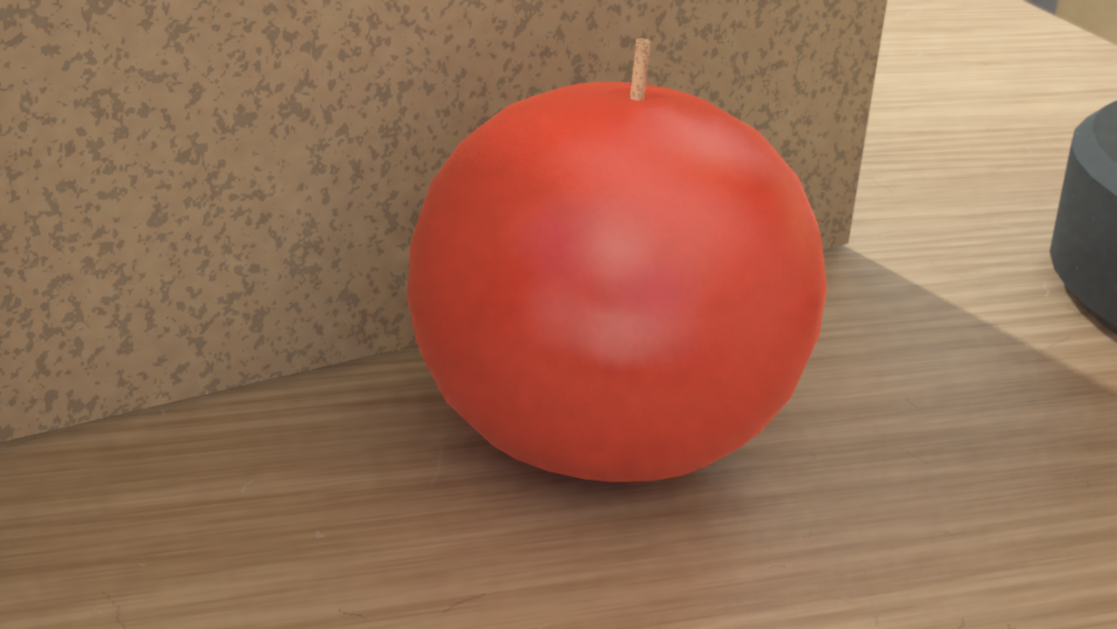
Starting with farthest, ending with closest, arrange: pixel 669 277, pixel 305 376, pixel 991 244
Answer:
pixel 991 244 > pixel 305 376 > pixel 669 277

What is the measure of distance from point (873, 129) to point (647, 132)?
0.809 feet

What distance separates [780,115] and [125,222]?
0.161 meters

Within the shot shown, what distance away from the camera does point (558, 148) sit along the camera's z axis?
1.142 ft

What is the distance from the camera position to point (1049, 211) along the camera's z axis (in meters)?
0.535

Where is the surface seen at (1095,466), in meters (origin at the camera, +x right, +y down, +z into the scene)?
(0.102, 0.029, 0.402)

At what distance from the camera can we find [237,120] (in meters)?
0.375

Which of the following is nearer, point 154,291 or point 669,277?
point 669,277

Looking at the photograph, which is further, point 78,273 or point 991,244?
point 991,244

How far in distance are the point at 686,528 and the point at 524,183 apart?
2.65 inches

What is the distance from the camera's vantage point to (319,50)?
1.249 ft

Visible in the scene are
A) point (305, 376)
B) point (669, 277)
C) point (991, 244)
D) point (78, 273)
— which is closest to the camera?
point (669, 277)

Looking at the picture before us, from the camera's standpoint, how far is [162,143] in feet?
1.203

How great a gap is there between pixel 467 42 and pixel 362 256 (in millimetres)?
45

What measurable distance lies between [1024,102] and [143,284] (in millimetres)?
331

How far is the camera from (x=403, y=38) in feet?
1.285

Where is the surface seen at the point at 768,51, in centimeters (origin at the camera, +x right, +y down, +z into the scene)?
(4.5, -5.7, 45.6)

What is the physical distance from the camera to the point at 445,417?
0.396 metres

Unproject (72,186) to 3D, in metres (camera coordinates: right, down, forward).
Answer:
(-0.082, -0.022, 0.358)

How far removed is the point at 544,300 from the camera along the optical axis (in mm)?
340

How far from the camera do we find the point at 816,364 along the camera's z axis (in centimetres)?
43.4

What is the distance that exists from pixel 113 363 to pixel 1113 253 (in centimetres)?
21.6

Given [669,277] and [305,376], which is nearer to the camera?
[669,277]
